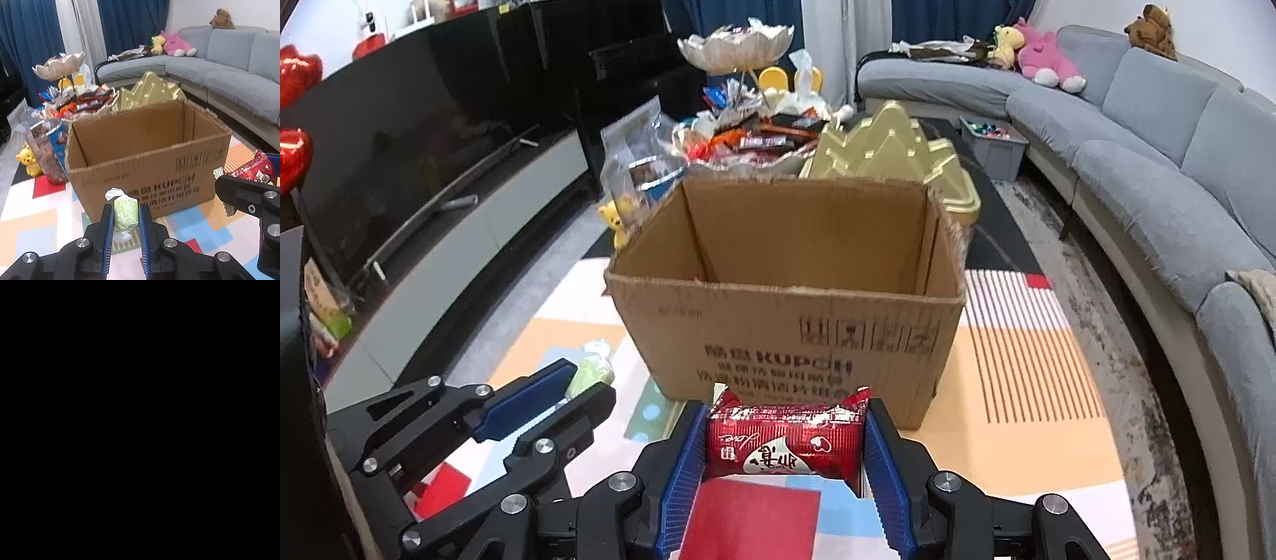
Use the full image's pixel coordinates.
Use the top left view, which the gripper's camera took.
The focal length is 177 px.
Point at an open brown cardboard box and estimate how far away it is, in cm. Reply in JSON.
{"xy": [148, 153], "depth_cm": 20.8}
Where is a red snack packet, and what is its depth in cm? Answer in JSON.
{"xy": [253, 168], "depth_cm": 10.1}
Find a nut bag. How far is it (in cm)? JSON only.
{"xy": [48, 150], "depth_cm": 36.0}
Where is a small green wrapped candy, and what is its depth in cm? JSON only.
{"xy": [125, 214], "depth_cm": 11.9}
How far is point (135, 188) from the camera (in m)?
0.240
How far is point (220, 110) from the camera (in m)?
1.288
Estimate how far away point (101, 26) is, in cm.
197.0
